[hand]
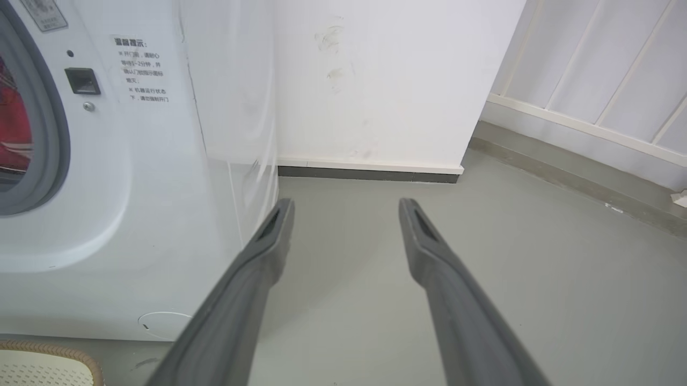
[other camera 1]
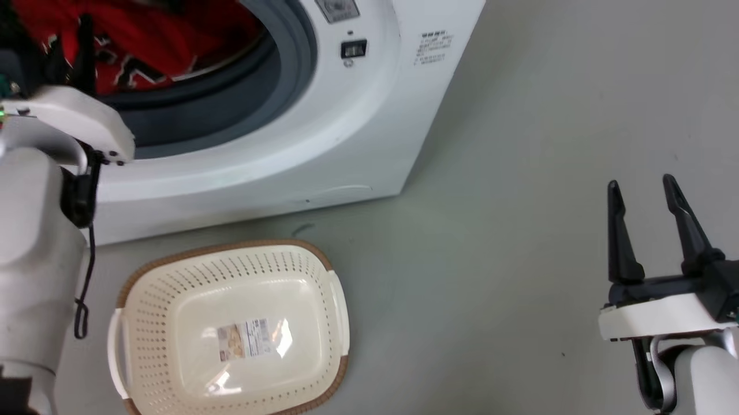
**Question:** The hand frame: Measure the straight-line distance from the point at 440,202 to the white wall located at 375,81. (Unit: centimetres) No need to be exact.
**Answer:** 47

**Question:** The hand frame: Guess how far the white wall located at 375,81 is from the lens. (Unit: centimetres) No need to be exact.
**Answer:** 82

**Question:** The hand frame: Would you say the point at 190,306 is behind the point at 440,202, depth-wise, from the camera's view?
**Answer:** No

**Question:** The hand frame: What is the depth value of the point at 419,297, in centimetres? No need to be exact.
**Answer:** 63

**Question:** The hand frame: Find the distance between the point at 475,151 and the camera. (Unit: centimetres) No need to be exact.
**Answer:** 132

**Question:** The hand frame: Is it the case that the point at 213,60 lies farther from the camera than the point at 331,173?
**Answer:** No

